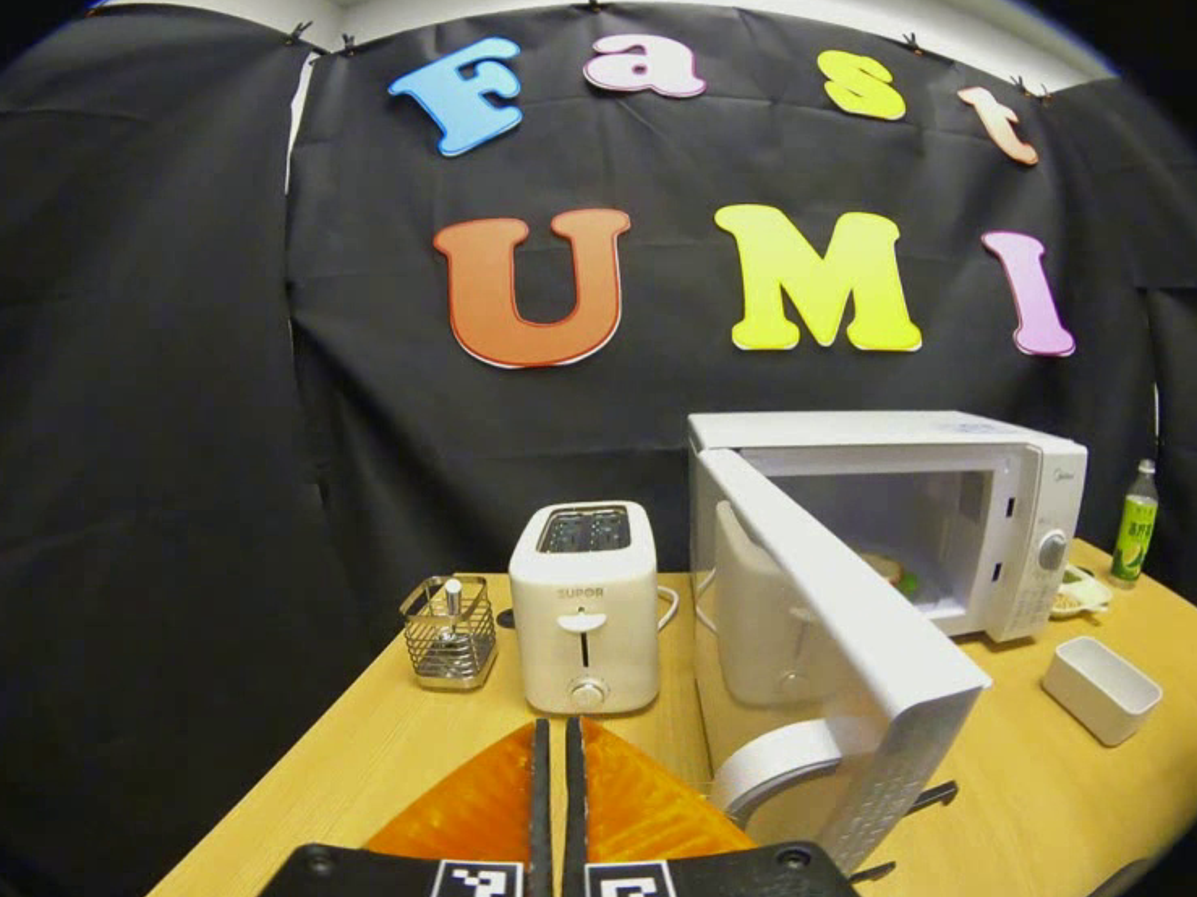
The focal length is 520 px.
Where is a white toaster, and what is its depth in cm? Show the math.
Position in the image: (580, 567)
Edge pixels: (513, 610), (656, 605)
Apparent size = √((656 - 513)² + (610 - 605)²) = 143 px
Actual size ≈ 10.8 cm
Distance from the camera = focal length × actual size / apparent size = 520 × 10.8 / 143 = 39.3 cm
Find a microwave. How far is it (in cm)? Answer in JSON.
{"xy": [881, 518], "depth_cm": 52.9}
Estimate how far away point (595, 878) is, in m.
0.06
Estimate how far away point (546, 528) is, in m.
0.48
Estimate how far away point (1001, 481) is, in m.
0.36
